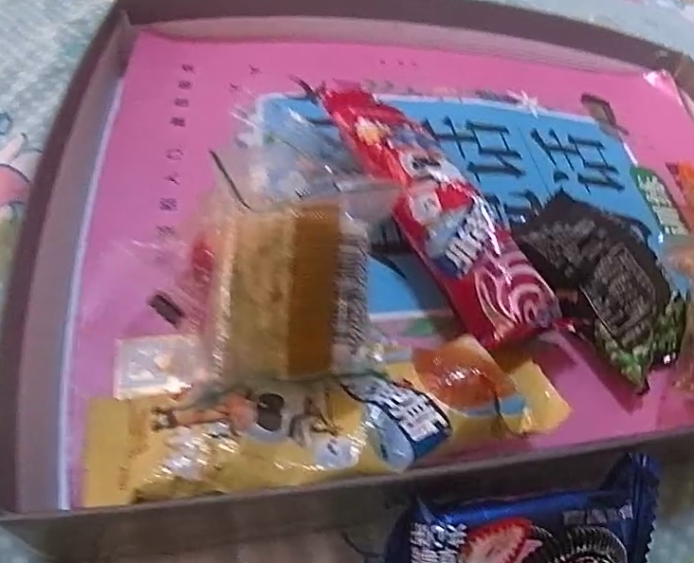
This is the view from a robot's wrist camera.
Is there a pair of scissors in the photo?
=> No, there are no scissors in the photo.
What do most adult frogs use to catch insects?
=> Their sticky tongues
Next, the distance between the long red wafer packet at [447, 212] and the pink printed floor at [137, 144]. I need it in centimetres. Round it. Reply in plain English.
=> Best guess: 12 centimetres.
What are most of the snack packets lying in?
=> A shallow open box
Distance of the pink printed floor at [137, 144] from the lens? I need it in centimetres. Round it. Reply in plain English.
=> Close to 21 centimetres.
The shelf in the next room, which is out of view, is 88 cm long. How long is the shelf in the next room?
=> The shelf in the next room is 88 cm long.
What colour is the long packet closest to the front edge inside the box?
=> Mostly yellow
